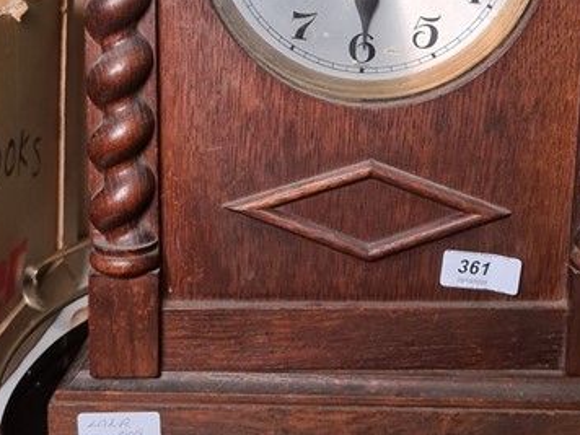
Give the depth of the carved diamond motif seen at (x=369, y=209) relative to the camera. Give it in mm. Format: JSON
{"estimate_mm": 716}

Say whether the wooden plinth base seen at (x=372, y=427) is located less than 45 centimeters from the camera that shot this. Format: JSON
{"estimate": false}

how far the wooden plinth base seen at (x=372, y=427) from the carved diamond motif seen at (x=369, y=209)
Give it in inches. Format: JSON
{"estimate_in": 4.1}

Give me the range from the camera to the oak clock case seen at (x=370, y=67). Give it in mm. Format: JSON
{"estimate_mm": 707}

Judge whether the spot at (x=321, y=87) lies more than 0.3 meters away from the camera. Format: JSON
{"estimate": true}

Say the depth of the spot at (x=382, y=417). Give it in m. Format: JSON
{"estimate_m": 0.713}

